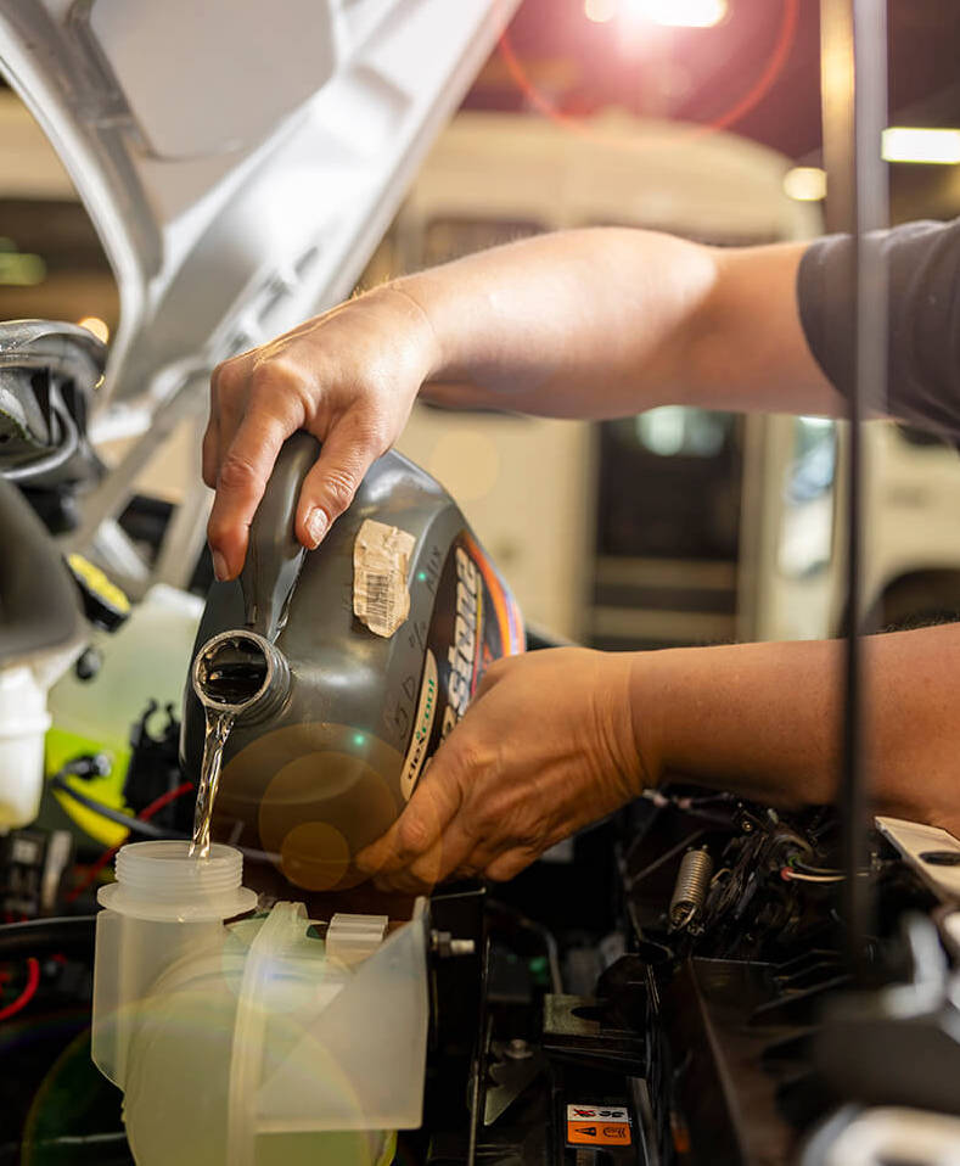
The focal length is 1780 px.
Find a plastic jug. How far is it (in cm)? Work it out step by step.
Pixel: (342, 667)
Edge pixels: (258, 886), (415, 466)
Span in pixels = √((415 − 258)² + (886 − 466)²) = 448 px
True span ≈ 21.1 cm
Depth = focal length × true span / span in pixels = 1780 × 21.1 / 448 = 83.8 cm
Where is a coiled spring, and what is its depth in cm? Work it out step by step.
Pixel: (690, 887)
Edge pixels: (675, 930), (705, 846)
Span in pixels = √((705 − 675)² + (930 − 846)²) = 89 px
True span ≈ 4.2 cm
Depth = focal length × true span / span in pixels = 1780 × 4.2 / 89 = 84.0 cm
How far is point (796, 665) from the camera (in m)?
0.843
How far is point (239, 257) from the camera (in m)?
1.198
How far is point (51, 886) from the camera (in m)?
0.979
